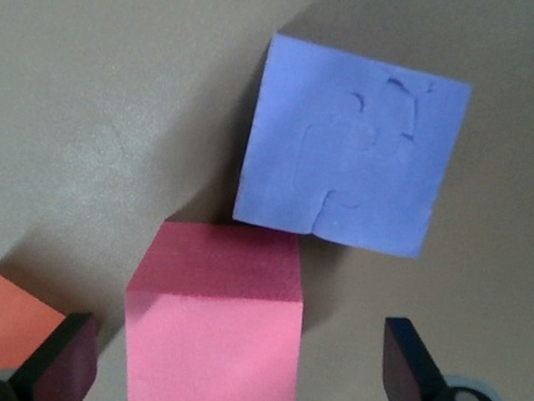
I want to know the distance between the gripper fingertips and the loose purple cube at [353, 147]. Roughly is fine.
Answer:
76 mm.
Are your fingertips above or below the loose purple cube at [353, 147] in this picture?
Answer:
Below.
